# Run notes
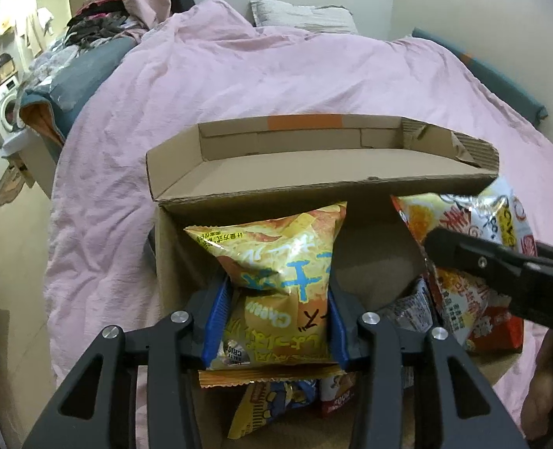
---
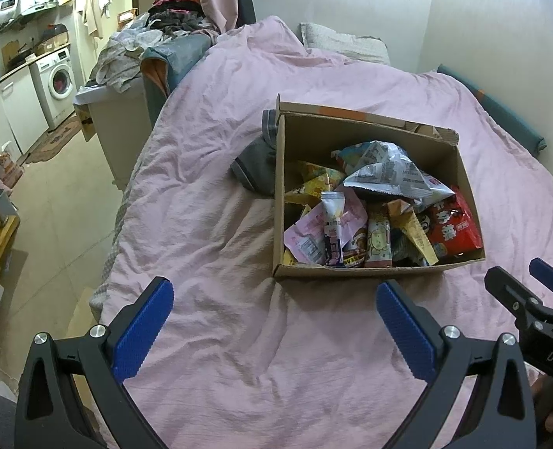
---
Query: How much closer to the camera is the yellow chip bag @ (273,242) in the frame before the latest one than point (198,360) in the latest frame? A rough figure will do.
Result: 12 cm.
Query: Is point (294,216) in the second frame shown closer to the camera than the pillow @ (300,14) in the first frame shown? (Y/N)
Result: Y.
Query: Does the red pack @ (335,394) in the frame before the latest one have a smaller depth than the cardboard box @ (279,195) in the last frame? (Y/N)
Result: Y.
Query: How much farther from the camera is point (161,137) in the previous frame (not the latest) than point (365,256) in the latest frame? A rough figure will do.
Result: 6 cm.
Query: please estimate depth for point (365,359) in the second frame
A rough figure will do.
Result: 23 cm.
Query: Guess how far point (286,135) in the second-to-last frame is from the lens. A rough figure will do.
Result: 28 cm.
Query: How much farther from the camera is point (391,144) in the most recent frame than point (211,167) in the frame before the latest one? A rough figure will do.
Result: 4 cm.
